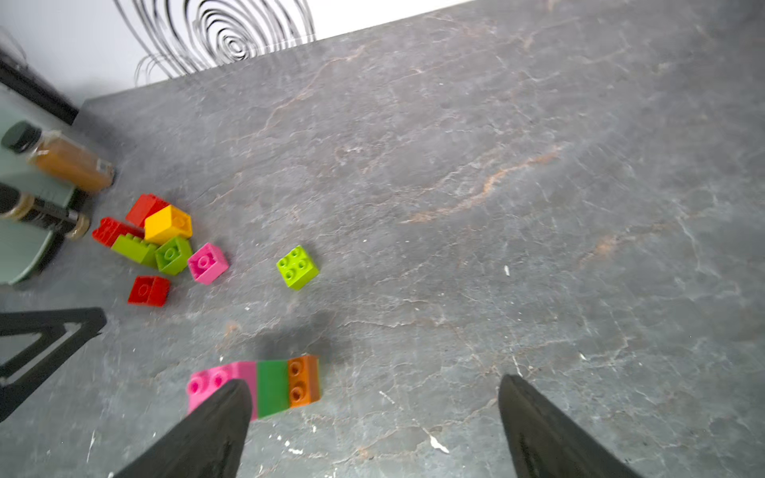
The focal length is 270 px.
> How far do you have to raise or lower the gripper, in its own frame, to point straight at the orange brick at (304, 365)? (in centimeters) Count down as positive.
8.7
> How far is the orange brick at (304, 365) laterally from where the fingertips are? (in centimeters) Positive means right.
-5.6
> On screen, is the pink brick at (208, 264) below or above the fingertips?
Above
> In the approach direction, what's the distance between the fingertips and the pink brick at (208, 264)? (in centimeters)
20.1
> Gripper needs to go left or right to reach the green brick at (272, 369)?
left
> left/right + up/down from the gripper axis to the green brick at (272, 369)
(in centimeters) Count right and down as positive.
(-7.3, 7.3)
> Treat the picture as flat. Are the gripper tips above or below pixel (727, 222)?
Below
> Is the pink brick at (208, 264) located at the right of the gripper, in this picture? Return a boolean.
False
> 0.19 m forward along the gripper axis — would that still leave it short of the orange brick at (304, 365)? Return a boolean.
False
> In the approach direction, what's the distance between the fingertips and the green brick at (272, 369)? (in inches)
2.6
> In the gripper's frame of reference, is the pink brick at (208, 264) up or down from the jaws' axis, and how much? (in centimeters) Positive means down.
7.7
